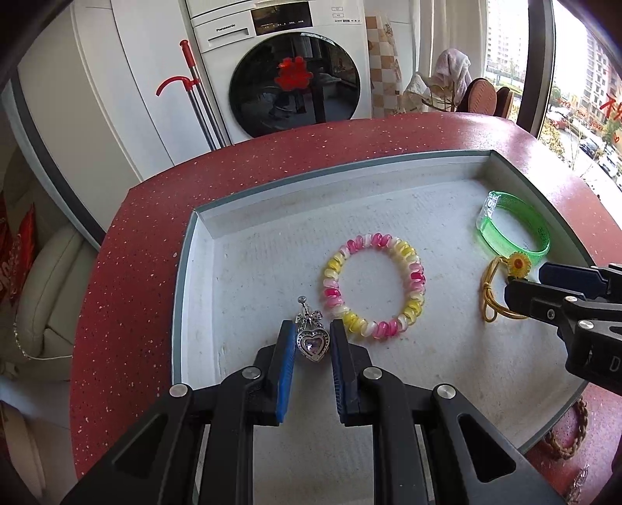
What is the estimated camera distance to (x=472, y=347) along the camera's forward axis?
11.0 centimetres

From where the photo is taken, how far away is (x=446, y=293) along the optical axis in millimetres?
133

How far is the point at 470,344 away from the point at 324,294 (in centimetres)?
9.3

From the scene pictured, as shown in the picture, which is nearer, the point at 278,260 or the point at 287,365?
the point at 287,365

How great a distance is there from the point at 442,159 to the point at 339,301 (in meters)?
0.158

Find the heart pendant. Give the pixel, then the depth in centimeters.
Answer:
(312, 344), 12.4 centimeters

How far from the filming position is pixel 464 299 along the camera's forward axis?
12.8 centimetres

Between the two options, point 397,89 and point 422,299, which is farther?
point 397,89

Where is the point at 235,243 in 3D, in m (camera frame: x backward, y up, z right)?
(-0.184, 0.018, -0.062)

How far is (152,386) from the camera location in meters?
0.126

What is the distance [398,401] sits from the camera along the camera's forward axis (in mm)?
61

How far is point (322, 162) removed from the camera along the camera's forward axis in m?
0.242

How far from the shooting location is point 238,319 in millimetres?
146

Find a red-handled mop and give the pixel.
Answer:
(188, 56)

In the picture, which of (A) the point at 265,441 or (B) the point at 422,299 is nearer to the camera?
(A) the point at 265,441

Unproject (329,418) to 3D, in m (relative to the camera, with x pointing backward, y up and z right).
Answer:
(-0.104, -0.078, 0.008)

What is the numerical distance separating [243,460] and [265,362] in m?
0.047

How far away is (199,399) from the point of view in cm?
6.4

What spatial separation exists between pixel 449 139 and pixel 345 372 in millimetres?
321

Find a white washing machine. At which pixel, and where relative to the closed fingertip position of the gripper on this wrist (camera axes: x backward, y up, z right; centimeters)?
(280, 70), offset (-49.5, 71.6, -11.5)
